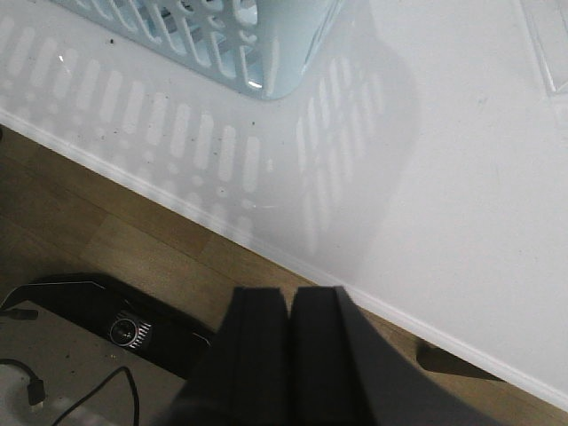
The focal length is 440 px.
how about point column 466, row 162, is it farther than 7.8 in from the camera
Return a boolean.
true
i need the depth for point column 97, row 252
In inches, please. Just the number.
43.0
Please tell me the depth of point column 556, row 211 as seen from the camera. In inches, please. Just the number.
12.8
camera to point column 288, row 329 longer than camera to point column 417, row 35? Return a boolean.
false
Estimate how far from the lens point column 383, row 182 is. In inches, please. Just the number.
12.8
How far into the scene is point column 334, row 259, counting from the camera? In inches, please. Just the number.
12.1
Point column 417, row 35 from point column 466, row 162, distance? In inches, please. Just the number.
4.4
